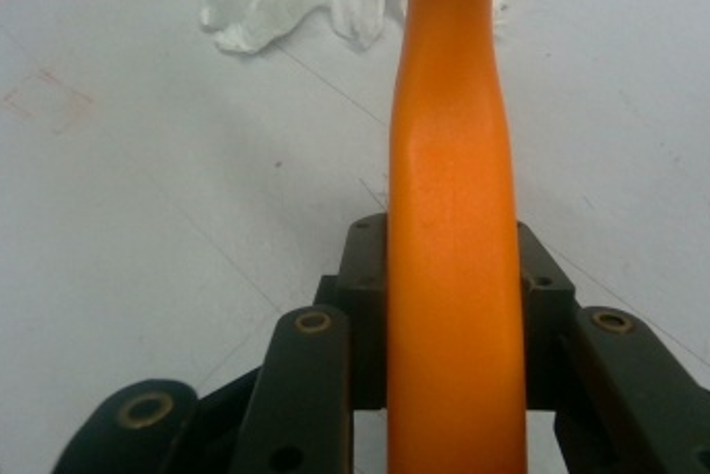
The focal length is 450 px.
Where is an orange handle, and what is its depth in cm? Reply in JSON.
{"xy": [454, 400], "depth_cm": 6.9}
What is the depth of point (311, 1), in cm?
23.6
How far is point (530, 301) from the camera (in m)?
0.08
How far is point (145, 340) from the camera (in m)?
0.18
